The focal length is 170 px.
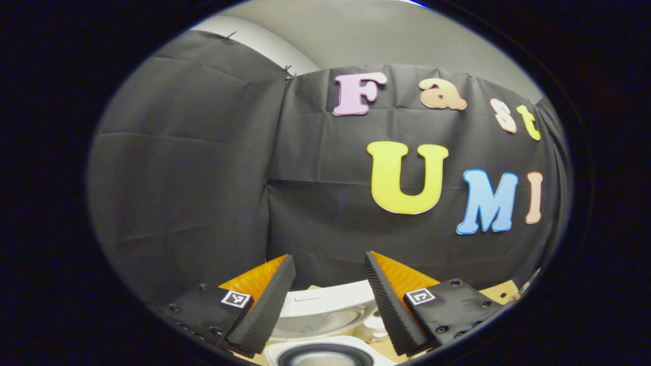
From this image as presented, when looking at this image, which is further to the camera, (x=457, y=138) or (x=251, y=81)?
(x=251, y=81)

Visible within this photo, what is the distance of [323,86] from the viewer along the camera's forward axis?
784 millimetres

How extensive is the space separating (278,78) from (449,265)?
1489mm

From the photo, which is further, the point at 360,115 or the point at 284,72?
the point at 284,72

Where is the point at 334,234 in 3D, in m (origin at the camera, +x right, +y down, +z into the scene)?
(0.032, 0.244, 0.688)

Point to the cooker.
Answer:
[325,310]

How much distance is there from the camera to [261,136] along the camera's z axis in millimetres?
752

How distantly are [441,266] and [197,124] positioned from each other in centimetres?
123.2

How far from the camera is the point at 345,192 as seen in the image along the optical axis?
2.234 feet

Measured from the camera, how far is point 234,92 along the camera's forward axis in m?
0.560

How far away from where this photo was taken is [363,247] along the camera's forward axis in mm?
640

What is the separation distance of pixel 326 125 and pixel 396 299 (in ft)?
2.629

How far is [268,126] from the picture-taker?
0.782 metres

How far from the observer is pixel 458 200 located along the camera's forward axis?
1.638 ft

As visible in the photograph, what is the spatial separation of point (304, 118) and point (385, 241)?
31.22 inches

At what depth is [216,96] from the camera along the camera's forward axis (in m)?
0.488

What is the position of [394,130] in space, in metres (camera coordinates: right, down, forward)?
(0.297, -0.276, 0.637)

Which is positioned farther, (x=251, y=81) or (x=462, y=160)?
(x=251, y=81)
